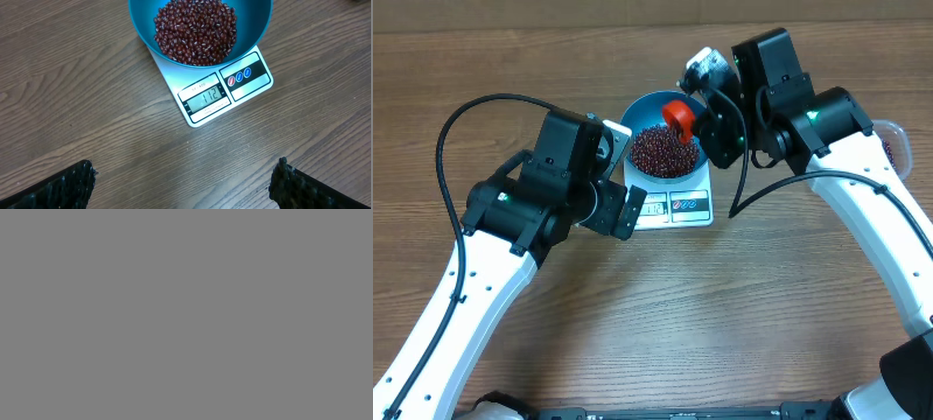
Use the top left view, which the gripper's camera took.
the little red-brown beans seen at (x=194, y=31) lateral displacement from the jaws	right by 0.01 m
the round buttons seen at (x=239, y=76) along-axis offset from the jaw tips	0.21 m
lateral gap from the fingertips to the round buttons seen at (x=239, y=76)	right by 0.08 m
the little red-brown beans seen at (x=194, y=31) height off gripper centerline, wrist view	up by 0.05 m
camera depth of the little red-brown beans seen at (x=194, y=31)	0.26 m
